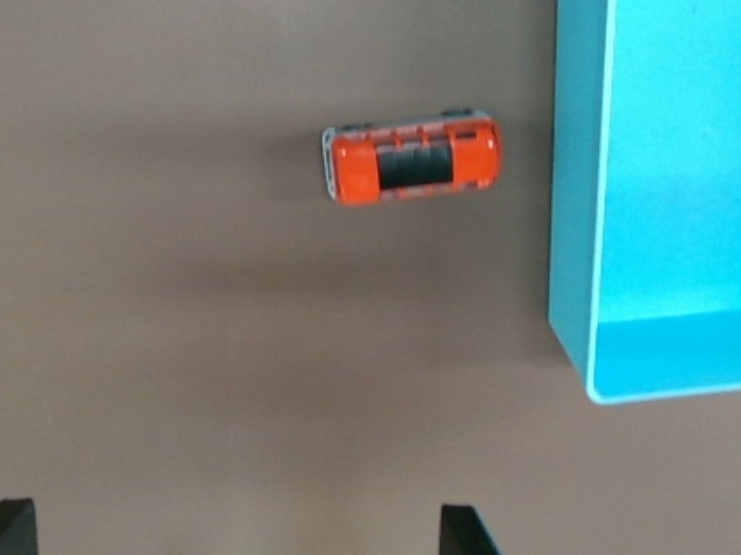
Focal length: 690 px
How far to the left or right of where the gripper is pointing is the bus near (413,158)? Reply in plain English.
Estimate: 9.6 centimetres right.

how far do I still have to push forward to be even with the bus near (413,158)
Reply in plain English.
The bus near (413,158) is 30.2 centimetres ahead.

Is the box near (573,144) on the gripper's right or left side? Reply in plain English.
I'd say right.

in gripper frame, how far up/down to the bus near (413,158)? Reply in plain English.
The TCP, moving up or down in the gripper's own frame to center on the bus near (413,158), needs to go 10.0 centimetres up.

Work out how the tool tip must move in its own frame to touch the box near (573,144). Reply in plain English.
You'd move 19.5 centimetres right, 10.9 centimetres up and 28.7 centimetres forward.

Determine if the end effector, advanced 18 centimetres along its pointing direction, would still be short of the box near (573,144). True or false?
True

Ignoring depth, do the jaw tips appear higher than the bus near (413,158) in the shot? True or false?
False.

